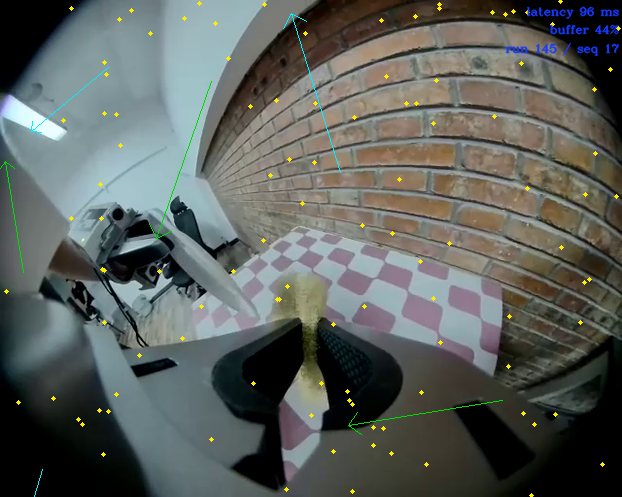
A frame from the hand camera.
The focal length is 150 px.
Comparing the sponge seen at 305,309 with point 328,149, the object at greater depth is point 328,149.
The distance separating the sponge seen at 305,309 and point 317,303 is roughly 0.4 inches.
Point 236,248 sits 100.0 inches from the camera.
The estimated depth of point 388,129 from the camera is 9.6 inches.
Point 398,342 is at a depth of 2.5 inches.
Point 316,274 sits 17.2 inches from the camera.
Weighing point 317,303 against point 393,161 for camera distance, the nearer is point 317,303.
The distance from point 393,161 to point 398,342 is 14.0 inches.
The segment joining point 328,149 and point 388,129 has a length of 7.2 inches.
